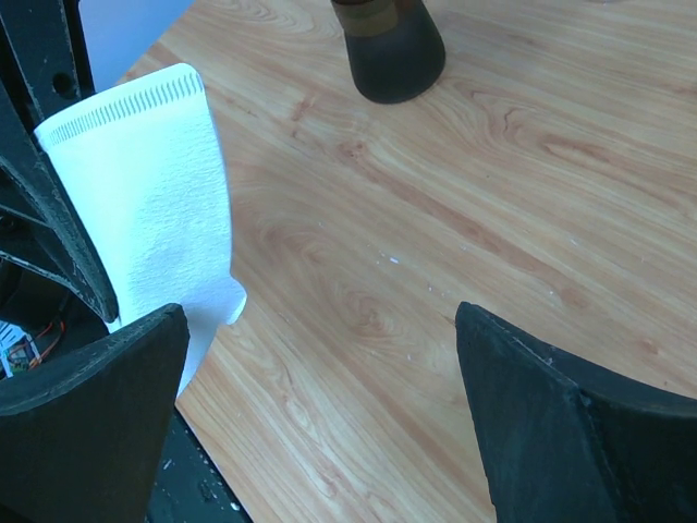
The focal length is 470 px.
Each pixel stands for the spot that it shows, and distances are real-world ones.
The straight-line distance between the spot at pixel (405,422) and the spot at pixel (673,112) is twenty-nine centimetres.
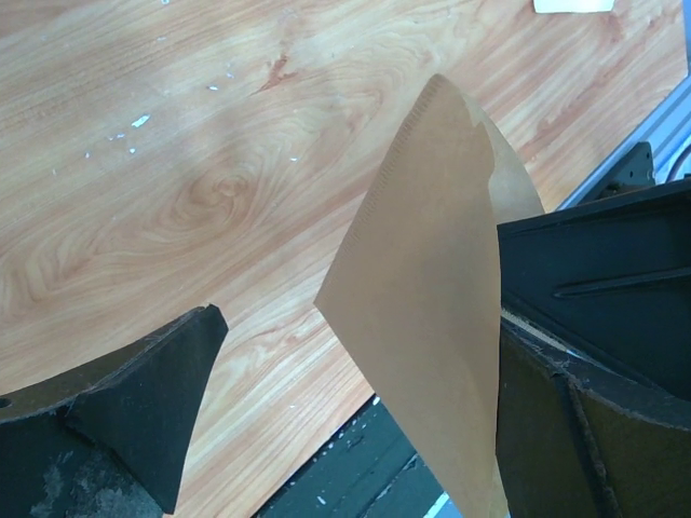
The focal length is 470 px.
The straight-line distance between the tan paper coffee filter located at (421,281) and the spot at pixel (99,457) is ten centimetres.
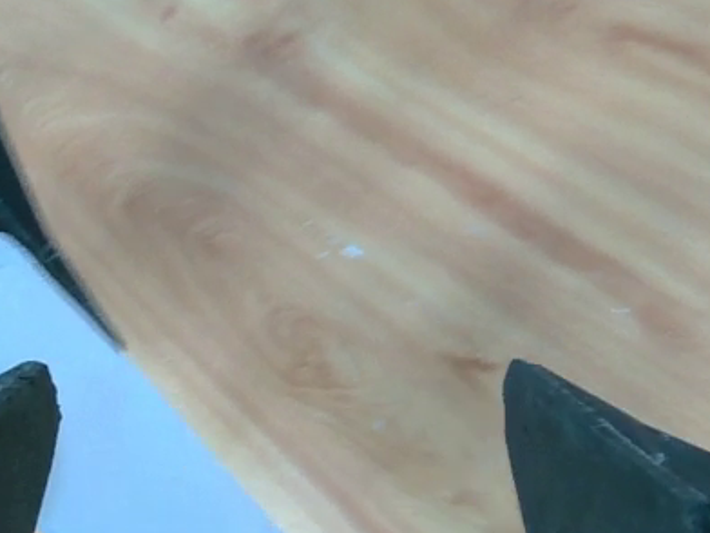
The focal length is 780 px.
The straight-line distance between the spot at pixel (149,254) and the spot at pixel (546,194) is nineteen centimetres.
